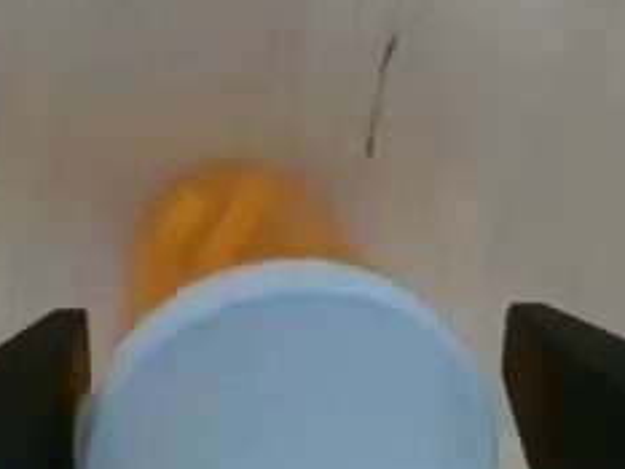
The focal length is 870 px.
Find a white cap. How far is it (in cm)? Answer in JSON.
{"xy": [285, 454], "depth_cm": 8.6}
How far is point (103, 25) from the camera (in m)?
0.140
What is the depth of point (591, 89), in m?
0.147
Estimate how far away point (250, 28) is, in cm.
14.1
